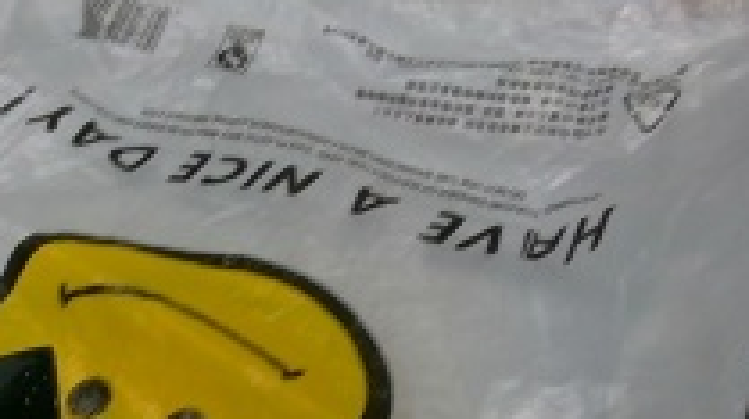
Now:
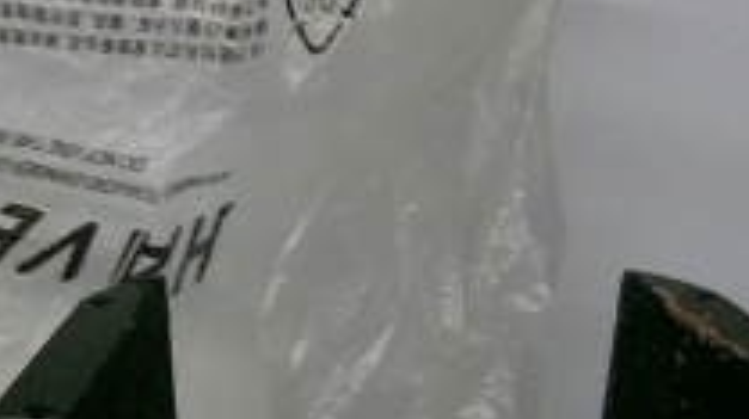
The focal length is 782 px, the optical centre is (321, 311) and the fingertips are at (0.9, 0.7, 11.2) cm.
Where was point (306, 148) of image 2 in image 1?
[638, 181]
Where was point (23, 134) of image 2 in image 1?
[442, 174]
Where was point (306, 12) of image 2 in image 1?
[640, 107]
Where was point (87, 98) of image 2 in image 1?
[481, 155]
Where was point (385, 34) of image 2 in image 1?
[695, 120]
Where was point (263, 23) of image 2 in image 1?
[605, 114]
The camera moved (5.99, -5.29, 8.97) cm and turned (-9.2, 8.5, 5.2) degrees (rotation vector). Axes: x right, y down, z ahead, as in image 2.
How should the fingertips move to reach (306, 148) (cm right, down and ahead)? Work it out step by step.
Match in image 1: (638, 181)
Lens distortion: small
Without the rotation = (638, 181) rotated by (9.2, -8.5, -5.2) degrees = (502, 33)
Parallax in x = 502 - 306 = 196 px
Pixels from centre = 502 - 321 = 181 px
Depth = (focal length * move right - pixels from centre * move ahead) / parallax = (782 * 5.99 - 181 * 8.97) / 196 = (4684.18 - 1623.57) / 196 = 3060.61 / 196 = 15.6 cm
Right of the camera = (x - centre x) * depth / focal length = (306 - 321) * 15.6 / 782 = -0.3 cm
Down from the camera = (y - centre y) * depth / focal length = (148 - 311) * 15.6 / 782 = -3.3 cm
From the fingertips = (right, down, depth) - fingertips = (-0.3, -3.3, 15.6) - (0.9, 0.7, 11.2) = (-1.2, -4.0, 4.4) cm
Would the fingertips close on that exact spot? no
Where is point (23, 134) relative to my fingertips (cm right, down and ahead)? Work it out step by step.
Match in image 1: (442, 174)
Lens distortion: small
Without the rotation = (442, 174) rotated by (9.2, -8.5, -5.2) degrees = (308, 36)
Parallax in x = 308 - 23 = 285 px
Pixels from centre = 308 - 321 = -13 px
Depth = (focal length * move right - pixels from centre * move ahead) / parallax = (782 * 5.99 - (-13) * 8.97) / 285 = (4684.18 - (-116.61)) / 285 = 4800.79 / 285 = 16.8 cm
Right of the camera = (x - centre x) * depth / focal length = (23 - 321) * 16.8 / 782 = -6.4 cm
Down from the camera = (y - centre y) * depth / focal length = (134 - 311) * 16.8 / 782 = -3.8 cm
From the fingertips = (right, down, depth) - fingertips = (-6.4, -3.8, 16.8) - (0.9, 0.7, 11.2) = (-7.3, -4.5, 5.6) cm
Would the fingertips close on that exact spot? no
